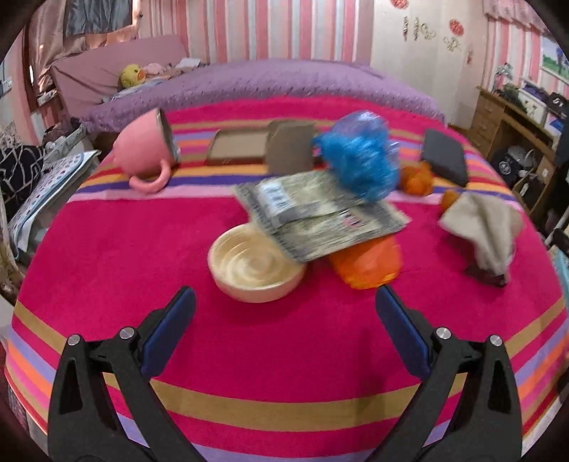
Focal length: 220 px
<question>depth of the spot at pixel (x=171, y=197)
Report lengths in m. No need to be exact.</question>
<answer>Measured from the camera, the spot at pixel (x=171, y=197) is 0.20m away.</answer>
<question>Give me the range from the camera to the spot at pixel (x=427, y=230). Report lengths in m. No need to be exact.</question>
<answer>The spot at pixel (x=427, y=230) is at a depth of 0.17m.</answer>
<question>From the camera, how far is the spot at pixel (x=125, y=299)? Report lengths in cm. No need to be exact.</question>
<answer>The distance between the lens and the spot at pixel (x=125, y=299) is 12cm.</answer>
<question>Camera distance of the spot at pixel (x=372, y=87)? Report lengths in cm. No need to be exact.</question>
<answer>From where the picture was taken, the spot at pixel (x=372, y=87) is about 79cm away.</answer>
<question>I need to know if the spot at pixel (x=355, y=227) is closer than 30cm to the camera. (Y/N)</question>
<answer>Y.</answer>
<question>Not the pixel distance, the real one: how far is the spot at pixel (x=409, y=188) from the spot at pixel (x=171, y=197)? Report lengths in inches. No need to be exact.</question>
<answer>The distance separating the spot at pixel (x=409, y=188) and the spot at pixel (x=171, y=197) is roughly 10in.</answer>
